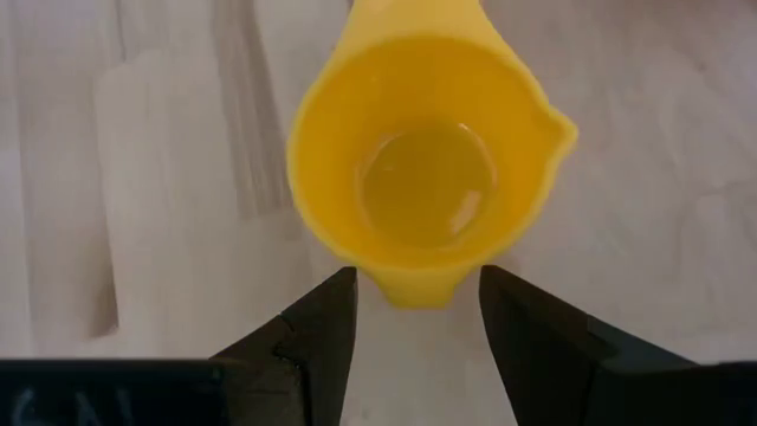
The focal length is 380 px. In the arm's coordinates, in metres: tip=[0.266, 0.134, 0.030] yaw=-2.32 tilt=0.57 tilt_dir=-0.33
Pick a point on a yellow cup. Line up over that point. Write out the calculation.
Yellow cup: at (429, 131)
Where the gripper would land: (433, 280)
Error right in the picture ≈ 0.001 m
Error up in the picture ≈ 0.056 m
Picture right, in the arm's axes = (cos(yaw), sin(yaw)) = (cos(-2.32), sin(-2.32)) = (-0.681, -0.732)
Picture up, in the arm's axes = (-sin(yaw), cos(yaw)) = (0.732, -0.681)
Move = error right × picture right + error up × picture up = 0.001 × (-0.681, -0.732) + 0.056 × (0.732, -0.681) = (0.040, -0.039) m
Goal = tip + move = (0.266, 0.134) + (0.040, -0.039) = (0.306, 0.095) m
Distance to move = √(0.040² + (-0.039)²) = 0.056 m
Lined up already (within 0.02 m)? 0.056 ≥ 0.02, so no
